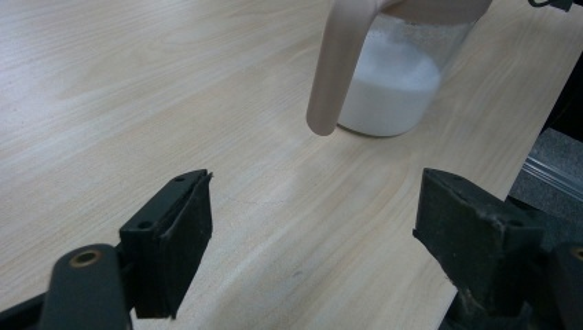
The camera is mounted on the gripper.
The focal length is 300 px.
Please report the distance between the lens and the point at (54, 299). Measure in inches. Number only.
2.1
Assess if the pale handle is at a larger distance from the camera than the point at (290, 77). Answer yes or no.
No.
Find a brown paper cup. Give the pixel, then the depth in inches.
Not in the image.
